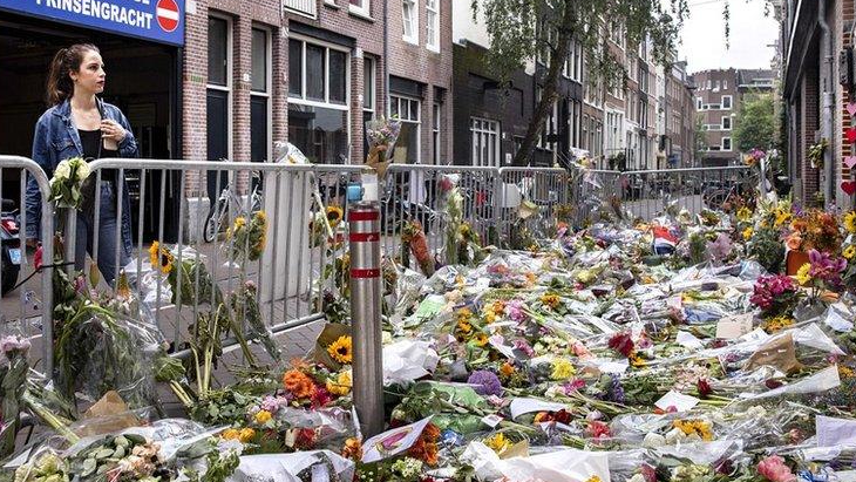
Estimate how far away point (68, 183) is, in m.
3.947
